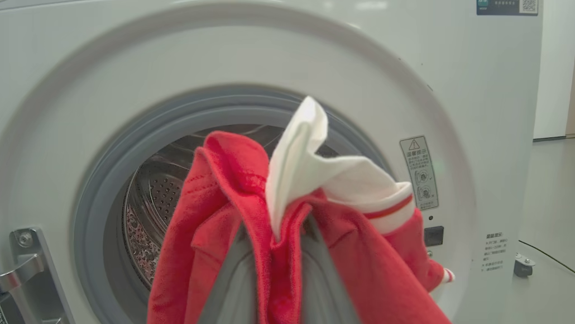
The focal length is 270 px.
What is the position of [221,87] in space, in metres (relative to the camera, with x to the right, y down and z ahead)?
(-0.054, -0.061, 0.224)

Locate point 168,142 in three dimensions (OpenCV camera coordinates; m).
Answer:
(-0.105, -0.017, 0.237)

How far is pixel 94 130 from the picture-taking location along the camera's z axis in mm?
210

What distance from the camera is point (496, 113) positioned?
253 millimetres

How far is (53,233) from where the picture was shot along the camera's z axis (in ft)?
0.727

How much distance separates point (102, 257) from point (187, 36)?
0.211 meters

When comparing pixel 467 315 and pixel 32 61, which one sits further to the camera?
pixel 467 315

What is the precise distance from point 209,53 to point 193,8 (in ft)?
0.109

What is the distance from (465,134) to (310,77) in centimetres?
14.8

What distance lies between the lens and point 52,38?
0.615 ft

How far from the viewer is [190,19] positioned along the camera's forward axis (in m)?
0.206

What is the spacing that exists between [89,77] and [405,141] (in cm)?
27.4

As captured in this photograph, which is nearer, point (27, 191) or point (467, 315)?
point (27, 191)

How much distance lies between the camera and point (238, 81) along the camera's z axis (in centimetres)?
22.5

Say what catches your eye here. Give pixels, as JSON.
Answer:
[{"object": "red garment", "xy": [228, 189]}]

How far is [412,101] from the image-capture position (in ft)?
0.823

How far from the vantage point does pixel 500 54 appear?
24.9 centimetres
